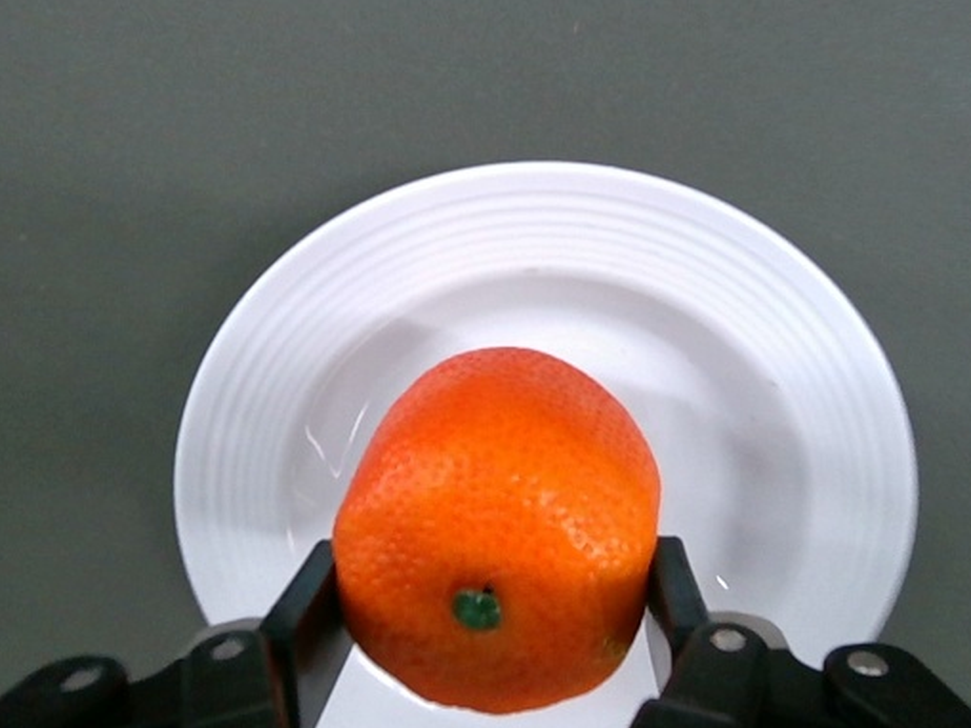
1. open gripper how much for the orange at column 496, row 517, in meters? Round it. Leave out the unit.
0.06
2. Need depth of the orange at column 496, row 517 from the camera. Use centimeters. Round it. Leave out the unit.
13
